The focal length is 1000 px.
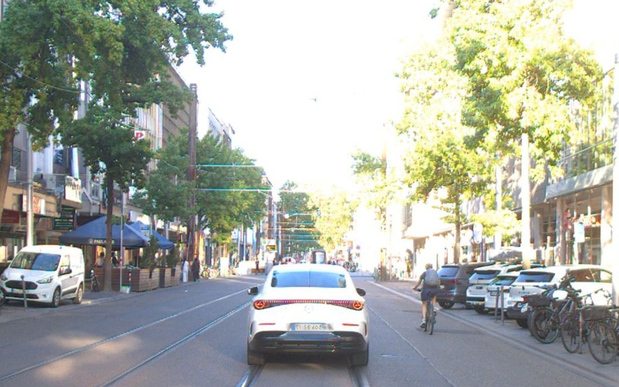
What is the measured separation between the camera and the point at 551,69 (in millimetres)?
27761

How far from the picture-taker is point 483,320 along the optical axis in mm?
28690

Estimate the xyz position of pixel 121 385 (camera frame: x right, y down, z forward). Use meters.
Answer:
(-2.31, 2.24, 12.20)

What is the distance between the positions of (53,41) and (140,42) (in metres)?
5.09

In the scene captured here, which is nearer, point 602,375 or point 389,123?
point 602,375

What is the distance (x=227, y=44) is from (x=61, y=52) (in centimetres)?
593

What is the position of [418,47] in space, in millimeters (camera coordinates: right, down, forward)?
(4724, -5976, 43384)

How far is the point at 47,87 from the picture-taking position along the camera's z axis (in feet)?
91.6

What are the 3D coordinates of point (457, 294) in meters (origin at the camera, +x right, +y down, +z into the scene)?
(5.44, 3.54, 36.34)

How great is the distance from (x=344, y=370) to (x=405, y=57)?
104 feet

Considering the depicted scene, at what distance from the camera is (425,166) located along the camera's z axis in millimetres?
40831

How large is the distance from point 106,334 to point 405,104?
85.9 feet

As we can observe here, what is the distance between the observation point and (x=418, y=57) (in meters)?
43.4

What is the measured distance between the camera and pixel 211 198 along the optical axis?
73168 millimetres

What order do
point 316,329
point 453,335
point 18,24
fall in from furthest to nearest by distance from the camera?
point 18,24
point 453,335
point 316,329

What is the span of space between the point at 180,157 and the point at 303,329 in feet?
154

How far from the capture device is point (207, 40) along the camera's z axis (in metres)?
30.6

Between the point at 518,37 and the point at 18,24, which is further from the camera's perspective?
the point at 518,37

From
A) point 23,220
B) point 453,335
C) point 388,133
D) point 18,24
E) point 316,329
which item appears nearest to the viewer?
point 316,329

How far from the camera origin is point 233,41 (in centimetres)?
3082

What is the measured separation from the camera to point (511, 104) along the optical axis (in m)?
27.4

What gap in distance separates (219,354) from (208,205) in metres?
57.7

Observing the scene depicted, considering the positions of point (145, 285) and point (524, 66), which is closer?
point (524, 66)
